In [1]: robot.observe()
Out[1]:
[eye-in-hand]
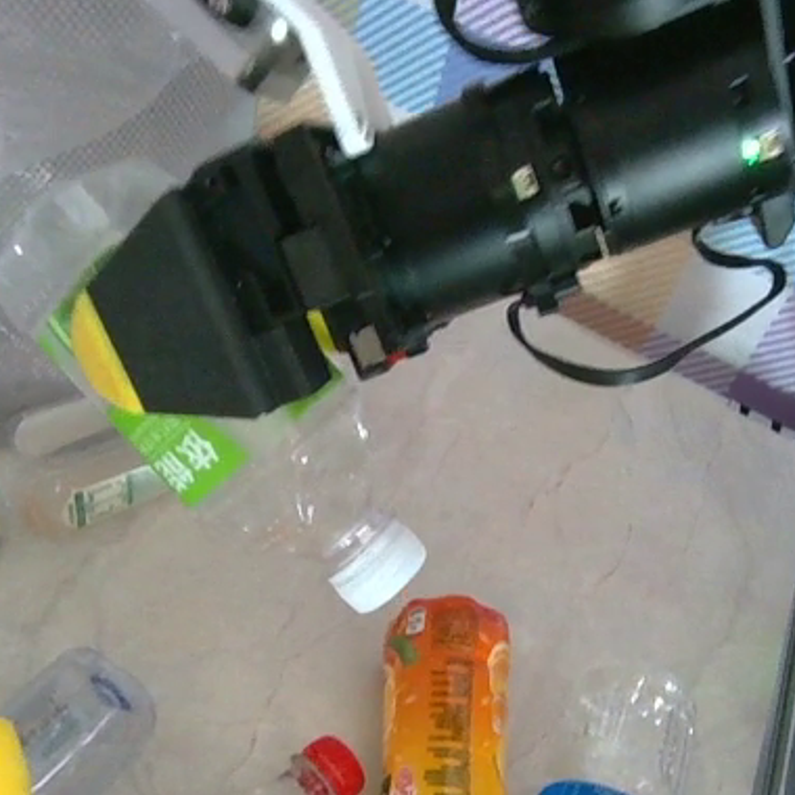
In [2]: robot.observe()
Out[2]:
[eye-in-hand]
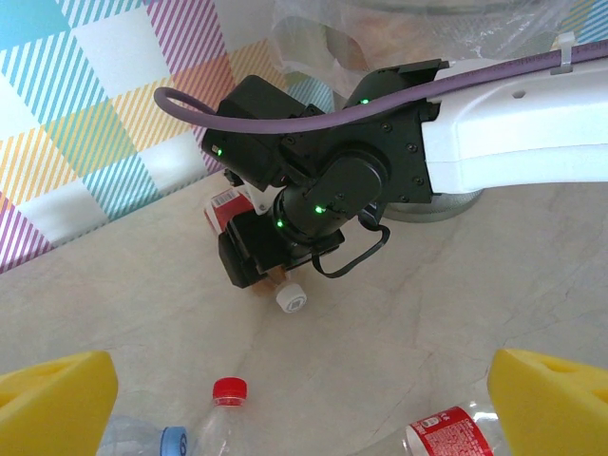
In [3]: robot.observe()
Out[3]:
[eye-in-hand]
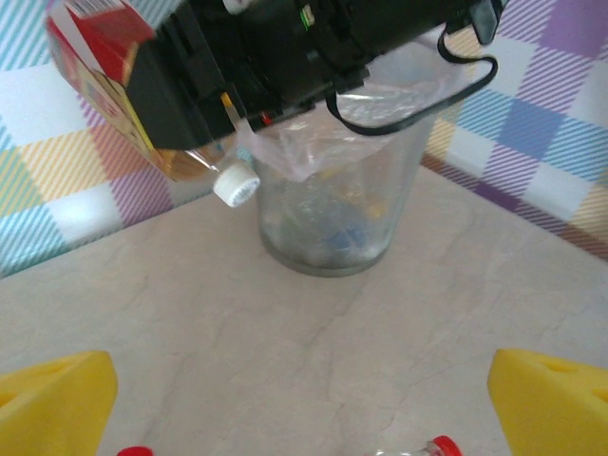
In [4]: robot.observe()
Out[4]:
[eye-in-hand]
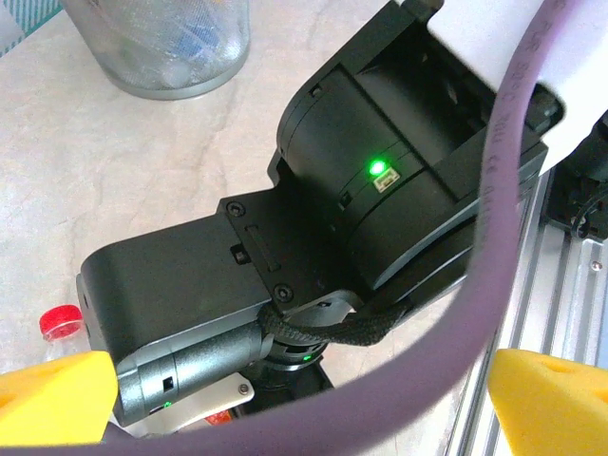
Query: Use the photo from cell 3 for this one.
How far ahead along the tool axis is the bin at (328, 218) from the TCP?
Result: 0.359 m
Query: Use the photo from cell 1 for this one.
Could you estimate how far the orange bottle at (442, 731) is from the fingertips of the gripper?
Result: 0.276 m
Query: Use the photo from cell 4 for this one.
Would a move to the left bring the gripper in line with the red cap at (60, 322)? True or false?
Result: True
